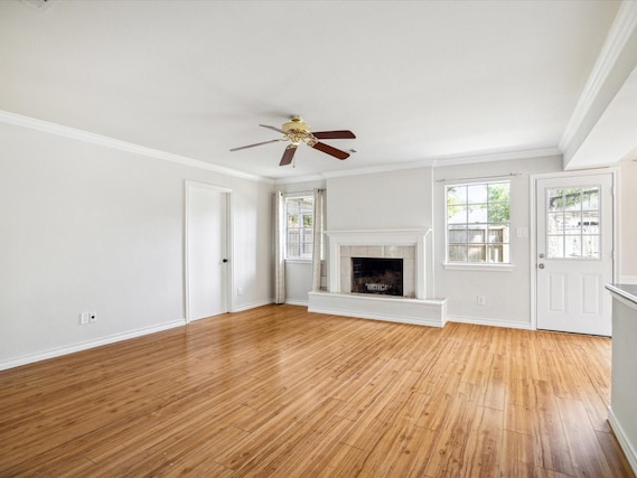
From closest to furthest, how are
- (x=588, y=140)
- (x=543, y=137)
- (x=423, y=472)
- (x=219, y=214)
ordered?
(x=423, y=472) → (x=588, y=140) → (x=543, y=137) → (x=219, y=214)

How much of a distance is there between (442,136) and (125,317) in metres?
4.54

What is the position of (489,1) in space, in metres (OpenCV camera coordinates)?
(0.89, -1.23, 1.65)

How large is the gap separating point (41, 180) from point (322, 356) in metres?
3.51

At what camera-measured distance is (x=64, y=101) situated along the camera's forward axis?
2.95m

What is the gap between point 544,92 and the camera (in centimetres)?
267

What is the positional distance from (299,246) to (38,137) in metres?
4.17

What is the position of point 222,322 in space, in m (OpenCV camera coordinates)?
(-1.46, 1.28, 4.99)

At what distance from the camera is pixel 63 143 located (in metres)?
3.67

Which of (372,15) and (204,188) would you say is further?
(204,188)

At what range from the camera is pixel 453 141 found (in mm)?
4026

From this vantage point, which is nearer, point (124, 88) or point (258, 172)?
point (124, 88)

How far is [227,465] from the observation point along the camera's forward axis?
5.89 ft

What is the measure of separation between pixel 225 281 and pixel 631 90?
5.45m

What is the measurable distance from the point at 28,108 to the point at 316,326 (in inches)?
158

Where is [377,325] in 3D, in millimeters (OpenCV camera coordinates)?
(892, 1288, 4792)

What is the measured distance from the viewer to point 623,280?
3.93m

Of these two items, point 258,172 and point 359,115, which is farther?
point 258,172

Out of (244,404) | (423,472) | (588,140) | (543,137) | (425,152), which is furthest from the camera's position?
(425,152)

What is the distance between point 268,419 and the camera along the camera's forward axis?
2253 millimetres

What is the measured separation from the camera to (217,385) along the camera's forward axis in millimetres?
2803

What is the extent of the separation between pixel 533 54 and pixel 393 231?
326 centimetres

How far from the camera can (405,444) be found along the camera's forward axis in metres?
1.94
